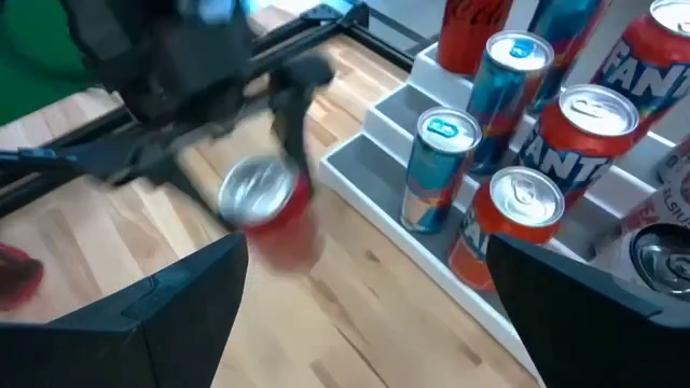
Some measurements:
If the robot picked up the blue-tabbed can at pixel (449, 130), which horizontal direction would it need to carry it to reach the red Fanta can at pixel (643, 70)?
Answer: right
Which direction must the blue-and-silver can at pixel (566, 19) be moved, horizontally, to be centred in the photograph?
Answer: left
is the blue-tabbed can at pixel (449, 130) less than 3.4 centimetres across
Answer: No
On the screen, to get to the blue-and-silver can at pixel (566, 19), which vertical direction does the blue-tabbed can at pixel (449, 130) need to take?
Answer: up
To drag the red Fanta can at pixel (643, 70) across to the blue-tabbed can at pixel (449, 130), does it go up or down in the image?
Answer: down
